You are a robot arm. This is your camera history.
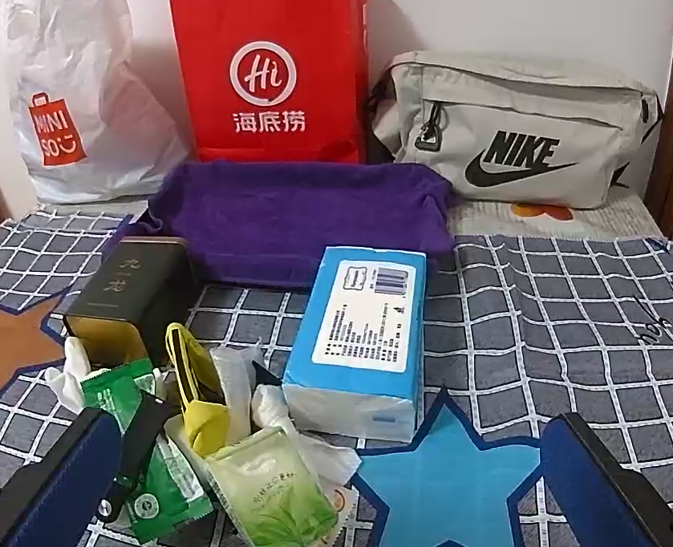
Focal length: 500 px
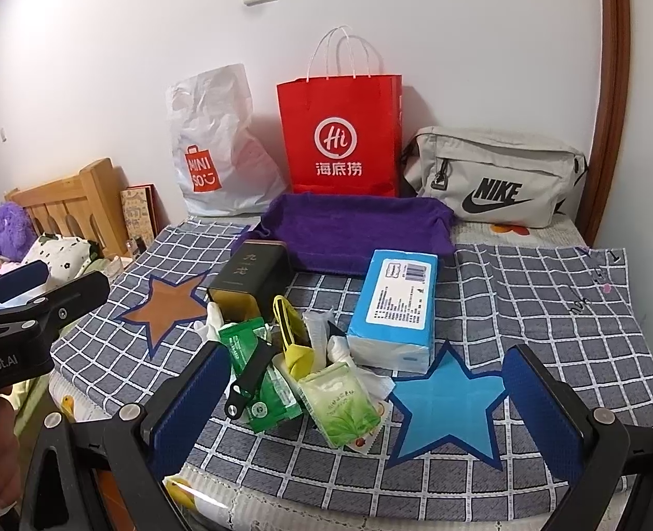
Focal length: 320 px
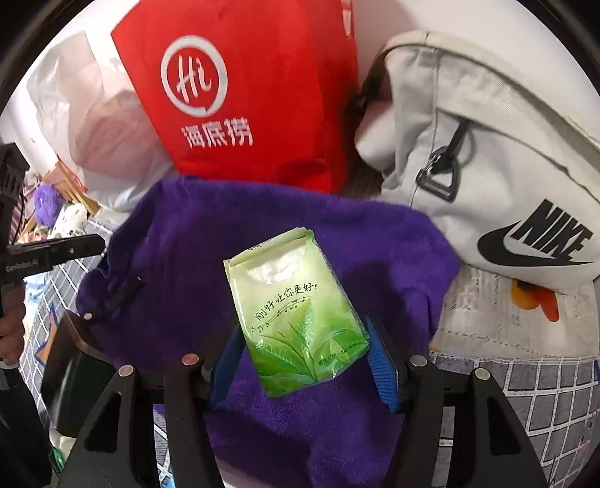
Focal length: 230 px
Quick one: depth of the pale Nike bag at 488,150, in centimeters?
around 10.6 centimeters
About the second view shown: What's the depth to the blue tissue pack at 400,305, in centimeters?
around 35.7 centimeters
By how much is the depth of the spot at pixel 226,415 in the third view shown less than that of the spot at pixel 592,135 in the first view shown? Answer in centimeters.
41.2 centimeters
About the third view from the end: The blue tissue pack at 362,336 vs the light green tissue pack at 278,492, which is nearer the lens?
the light green tissue pack
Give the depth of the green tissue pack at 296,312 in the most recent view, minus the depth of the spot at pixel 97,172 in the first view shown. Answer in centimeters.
-50.5 centimeters
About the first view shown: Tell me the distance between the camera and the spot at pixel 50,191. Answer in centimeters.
around 64.5 centimeters
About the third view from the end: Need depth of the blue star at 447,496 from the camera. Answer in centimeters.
around 30.0 centimeters
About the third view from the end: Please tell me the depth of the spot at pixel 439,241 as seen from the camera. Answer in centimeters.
around 48.5 centimeters
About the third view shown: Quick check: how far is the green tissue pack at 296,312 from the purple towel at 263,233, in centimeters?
around 13.7 centimeters
